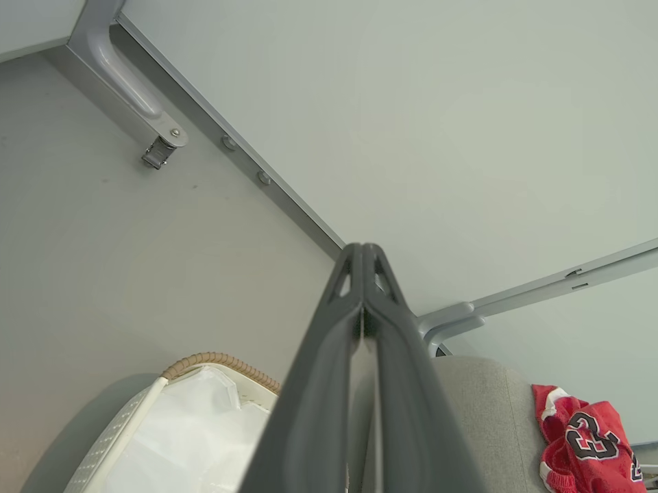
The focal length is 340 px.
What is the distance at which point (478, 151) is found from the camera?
2.043 feet

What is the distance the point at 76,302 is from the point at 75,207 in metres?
0.15

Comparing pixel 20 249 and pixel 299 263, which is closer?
pixel 20 249

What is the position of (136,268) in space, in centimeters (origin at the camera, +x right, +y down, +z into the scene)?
(-30.0, 3.5, 53.4)

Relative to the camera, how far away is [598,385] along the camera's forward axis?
3.160 feet

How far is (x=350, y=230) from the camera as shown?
2.643ft

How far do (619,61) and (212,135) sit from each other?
30.87 inches

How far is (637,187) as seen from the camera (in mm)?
587

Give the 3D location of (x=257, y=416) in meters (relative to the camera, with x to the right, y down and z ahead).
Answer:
(-0.100, 0.240, 0.460)

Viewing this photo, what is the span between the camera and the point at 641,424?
3.412ft

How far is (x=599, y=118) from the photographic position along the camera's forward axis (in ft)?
1.76

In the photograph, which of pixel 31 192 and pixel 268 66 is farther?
pixel 268 66

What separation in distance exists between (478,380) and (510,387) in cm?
5.8

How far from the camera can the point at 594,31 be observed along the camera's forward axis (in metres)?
0.47

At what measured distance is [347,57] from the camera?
0.58m

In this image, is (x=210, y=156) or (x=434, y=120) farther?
(x=210, y=156)

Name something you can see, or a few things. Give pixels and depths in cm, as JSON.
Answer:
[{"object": "seat", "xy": [489, 411], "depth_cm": 53.5}]

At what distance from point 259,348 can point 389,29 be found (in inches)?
23.74
